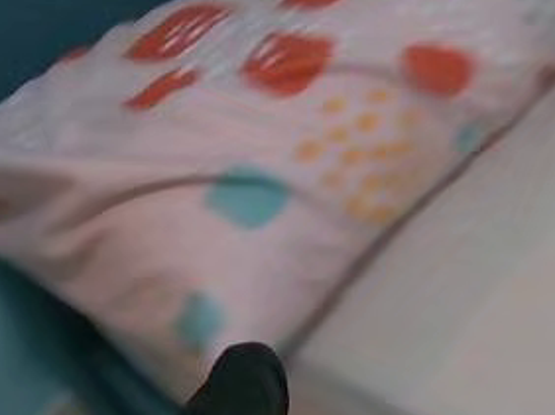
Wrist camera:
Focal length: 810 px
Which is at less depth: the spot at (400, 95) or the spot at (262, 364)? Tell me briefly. Going with the spot at (262, 364).
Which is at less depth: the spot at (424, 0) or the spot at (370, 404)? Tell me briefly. Going with the spot at (370, 404).
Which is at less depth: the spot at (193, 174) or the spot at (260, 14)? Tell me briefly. Going with the spot at (193, 174).
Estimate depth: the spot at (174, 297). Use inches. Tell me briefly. About 20.6 inches.
